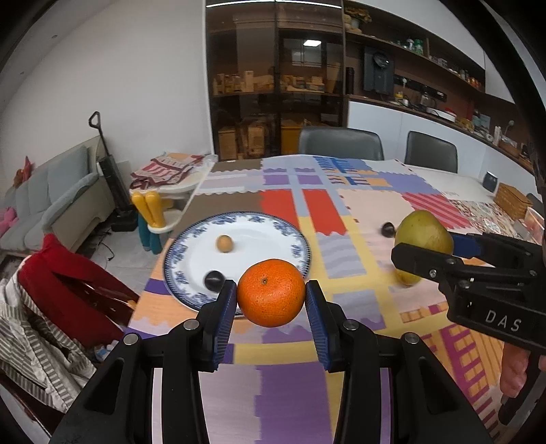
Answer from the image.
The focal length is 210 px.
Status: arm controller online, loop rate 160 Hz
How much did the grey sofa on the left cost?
The photo can't tell me what the sofa cost.
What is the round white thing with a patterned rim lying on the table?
A plate
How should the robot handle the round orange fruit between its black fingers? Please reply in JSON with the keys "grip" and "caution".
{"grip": "gentle and even from both sides", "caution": "avoid squeezing hard, as it could bruise or slip out"}
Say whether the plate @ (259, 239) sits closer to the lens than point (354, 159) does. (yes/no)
Yes
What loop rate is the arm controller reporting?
160 Hz
